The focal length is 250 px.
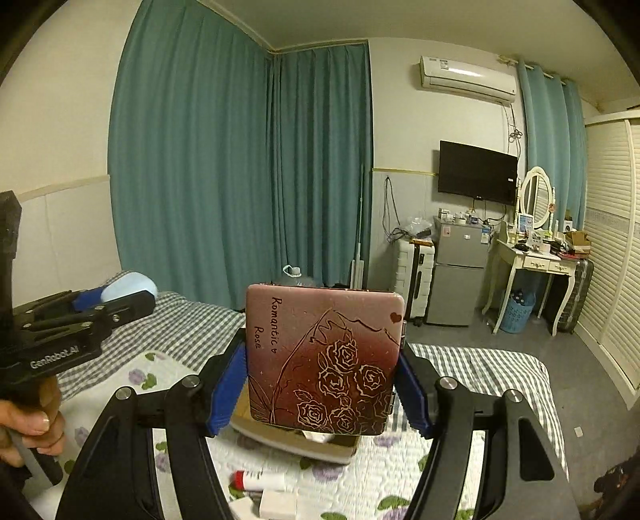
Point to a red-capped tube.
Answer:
(258,480)

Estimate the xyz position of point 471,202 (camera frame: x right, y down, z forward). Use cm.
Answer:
(127.9, -55.8, 173.8)

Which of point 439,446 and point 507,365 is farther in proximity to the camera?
point 507,365

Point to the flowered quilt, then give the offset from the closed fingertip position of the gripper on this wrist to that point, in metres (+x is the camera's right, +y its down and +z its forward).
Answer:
(120, 372), offset (-0.443, 0.192, 0.248)

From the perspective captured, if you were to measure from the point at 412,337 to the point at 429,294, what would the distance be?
0.352 m

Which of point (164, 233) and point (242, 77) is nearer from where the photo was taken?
point (164, 233)

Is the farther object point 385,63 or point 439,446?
point 385,63

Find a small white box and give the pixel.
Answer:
(277, 502)

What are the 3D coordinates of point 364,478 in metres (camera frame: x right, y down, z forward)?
(0.069, 0.326, 0.276)

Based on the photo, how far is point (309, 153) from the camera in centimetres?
207.6

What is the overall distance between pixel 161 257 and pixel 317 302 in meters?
1.351

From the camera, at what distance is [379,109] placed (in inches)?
69.12

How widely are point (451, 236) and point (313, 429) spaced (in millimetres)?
1757

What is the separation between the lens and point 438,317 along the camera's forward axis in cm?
175.5

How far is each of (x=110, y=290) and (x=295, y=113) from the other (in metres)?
2.335

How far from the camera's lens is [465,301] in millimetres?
1660

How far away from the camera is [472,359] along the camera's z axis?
1.599 feet

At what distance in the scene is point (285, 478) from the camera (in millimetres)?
285

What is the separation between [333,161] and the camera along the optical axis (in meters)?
2.031

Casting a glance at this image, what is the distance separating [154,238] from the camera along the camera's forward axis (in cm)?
107.5
